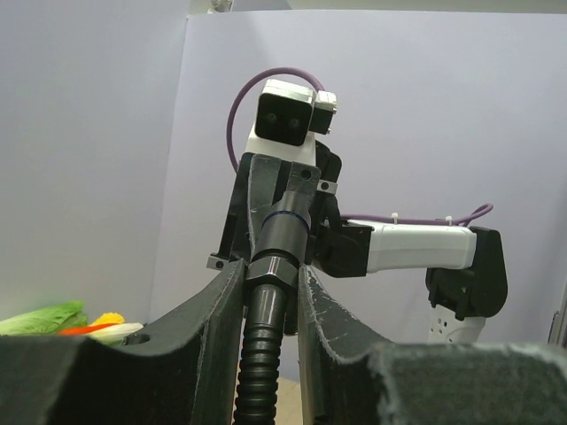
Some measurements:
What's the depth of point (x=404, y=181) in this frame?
0.801 meters from the camera.
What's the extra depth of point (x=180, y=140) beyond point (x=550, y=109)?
0.297 meters.
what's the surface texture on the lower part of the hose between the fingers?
ribbed, with rings
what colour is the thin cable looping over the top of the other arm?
purple
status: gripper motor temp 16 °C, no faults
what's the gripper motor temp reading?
16 °C
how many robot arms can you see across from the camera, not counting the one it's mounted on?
one
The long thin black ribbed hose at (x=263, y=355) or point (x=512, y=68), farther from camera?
I think point (x=512, y=68).
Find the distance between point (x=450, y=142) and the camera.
The camera is 0.764 meters from point (x=450, y=142).
